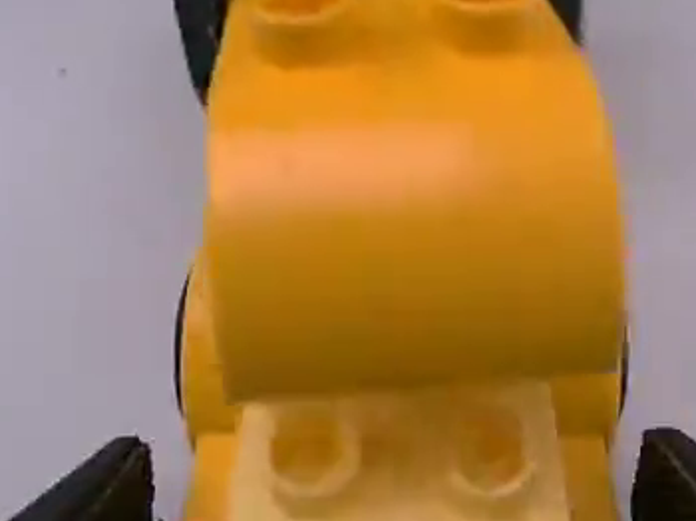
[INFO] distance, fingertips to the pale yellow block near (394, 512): 1.4 in
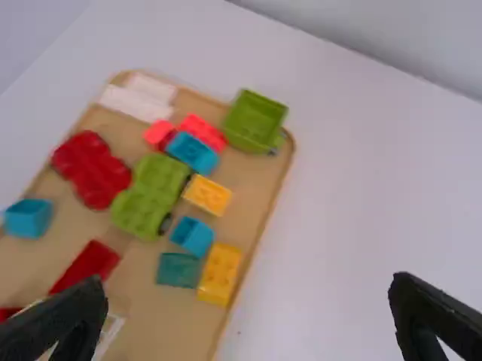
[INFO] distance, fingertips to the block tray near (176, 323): 9.6 in
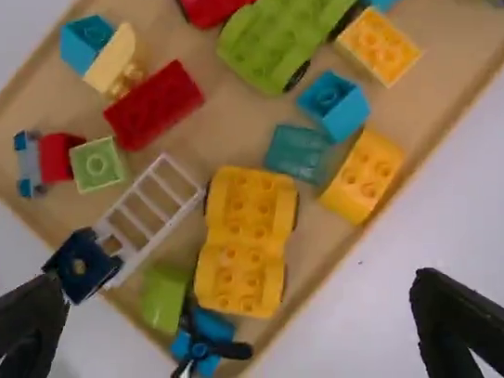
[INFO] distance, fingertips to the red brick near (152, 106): 7.2 in
